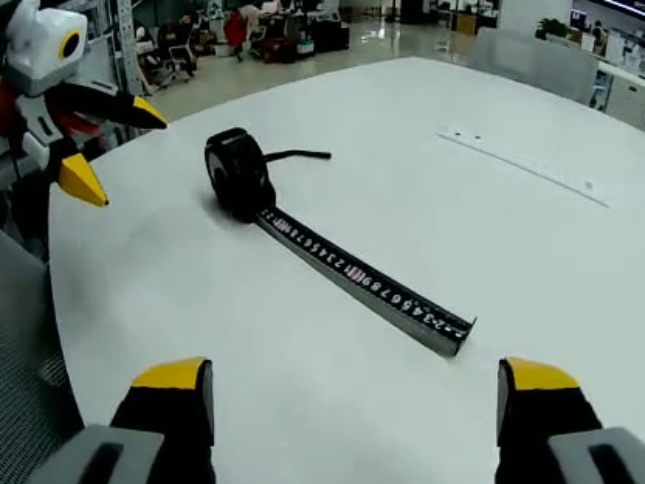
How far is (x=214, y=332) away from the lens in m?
0.252

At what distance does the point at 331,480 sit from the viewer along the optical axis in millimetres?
164

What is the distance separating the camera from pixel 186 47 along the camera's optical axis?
3.854 meters

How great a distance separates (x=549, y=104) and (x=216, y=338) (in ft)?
3.049

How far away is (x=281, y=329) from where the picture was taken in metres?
0.253

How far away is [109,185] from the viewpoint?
0.441 meters

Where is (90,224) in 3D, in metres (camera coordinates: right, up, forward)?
(-0.320, 0.015, 0.369)

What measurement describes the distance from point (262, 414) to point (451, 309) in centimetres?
16.9

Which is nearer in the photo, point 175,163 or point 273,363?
point 273,363

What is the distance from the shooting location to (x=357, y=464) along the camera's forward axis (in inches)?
6.73

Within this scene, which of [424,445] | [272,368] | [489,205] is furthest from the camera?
[489,205]

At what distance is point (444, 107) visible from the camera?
2.012 ft

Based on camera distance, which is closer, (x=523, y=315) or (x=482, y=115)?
(x=523, y=315)

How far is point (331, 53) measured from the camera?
4.567 meters

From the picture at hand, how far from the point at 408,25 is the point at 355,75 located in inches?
222.28

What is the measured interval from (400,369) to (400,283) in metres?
0.085

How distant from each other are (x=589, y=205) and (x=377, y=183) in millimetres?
307

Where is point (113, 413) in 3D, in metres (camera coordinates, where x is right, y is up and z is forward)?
(-0.164, -0.136, 0.191)

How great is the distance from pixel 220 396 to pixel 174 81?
202.41 inches

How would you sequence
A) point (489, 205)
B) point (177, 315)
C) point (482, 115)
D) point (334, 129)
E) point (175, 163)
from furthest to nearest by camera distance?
point (482, 115) > point (334, 129) > point (175, 163) > point (489, 205) > point (177, 315)

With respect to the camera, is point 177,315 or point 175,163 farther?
point 175,163

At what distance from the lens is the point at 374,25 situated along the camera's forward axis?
16.483 feet

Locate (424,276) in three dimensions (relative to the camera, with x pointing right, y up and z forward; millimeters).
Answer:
(90, -32, 283)
